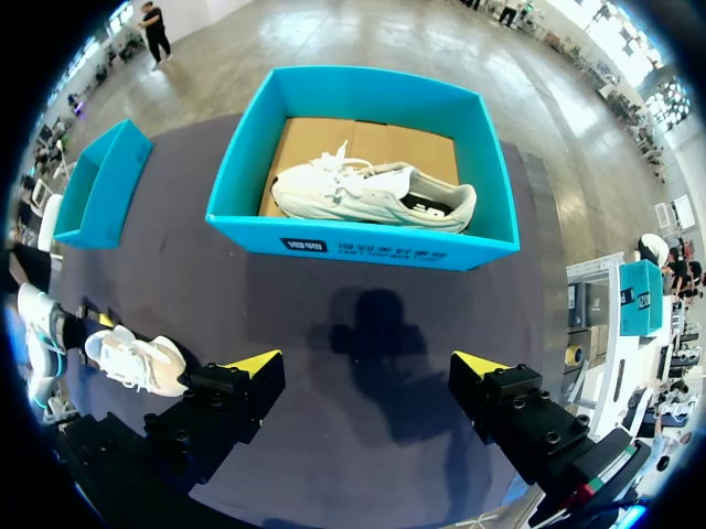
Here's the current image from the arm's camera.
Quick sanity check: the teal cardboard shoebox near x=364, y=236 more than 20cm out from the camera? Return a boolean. True
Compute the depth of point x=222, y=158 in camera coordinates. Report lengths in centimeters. 36.5
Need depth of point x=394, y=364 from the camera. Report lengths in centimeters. 33.9
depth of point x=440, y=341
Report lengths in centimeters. 35.2
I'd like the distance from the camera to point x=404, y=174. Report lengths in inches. 9.8
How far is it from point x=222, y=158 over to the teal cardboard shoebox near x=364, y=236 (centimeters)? 37.5
